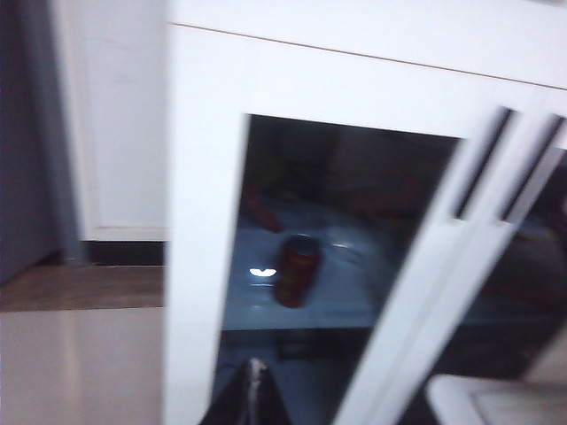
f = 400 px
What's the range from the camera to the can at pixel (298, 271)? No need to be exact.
approx. 604 millimetres

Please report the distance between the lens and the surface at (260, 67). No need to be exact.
approx. 381 millimetres

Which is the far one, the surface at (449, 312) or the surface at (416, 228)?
the surface at (449, 312)

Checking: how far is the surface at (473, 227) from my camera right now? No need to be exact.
approx. 554 millimetres

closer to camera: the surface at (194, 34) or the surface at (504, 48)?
the surface at (194, 34)

